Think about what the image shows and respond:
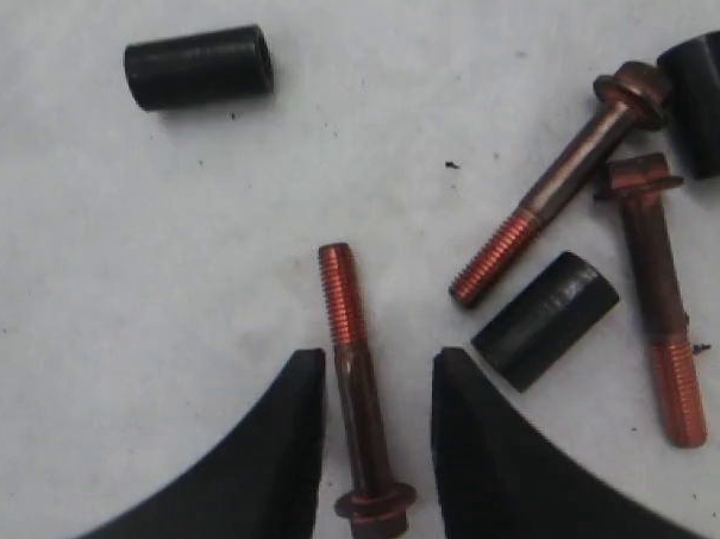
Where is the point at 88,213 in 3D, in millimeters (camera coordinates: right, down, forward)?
(-75, -16, 163)

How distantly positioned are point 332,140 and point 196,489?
109 millimetres

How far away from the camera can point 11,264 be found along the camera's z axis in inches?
6.48

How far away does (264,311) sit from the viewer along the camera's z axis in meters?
0.161

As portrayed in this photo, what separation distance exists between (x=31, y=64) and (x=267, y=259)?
0.086 metres

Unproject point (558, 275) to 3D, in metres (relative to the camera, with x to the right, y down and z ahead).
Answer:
(0.048, 0.001, 0.141)

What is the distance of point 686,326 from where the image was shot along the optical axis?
0.148 meters

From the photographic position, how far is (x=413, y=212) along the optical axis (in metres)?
0.159

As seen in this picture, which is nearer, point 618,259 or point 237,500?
point 237,500

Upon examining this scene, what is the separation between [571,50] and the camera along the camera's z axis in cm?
15.6

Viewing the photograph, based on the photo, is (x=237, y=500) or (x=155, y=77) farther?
(x=155, y=77)

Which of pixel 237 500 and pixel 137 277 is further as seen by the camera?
pixel 137 277

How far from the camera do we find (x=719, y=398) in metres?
0.156

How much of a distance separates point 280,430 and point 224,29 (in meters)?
0.109

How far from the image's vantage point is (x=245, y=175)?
0.161 metres

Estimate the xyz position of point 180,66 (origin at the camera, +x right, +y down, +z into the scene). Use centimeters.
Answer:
(-4.5, -5.1, 14.5)

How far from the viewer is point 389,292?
15.9cm

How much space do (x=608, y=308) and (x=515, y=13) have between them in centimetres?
8.3

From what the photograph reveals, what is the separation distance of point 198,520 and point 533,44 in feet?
0.470

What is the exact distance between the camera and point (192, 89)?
146 millimetres

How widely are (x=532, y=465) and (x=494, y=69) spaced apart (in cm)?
11.6
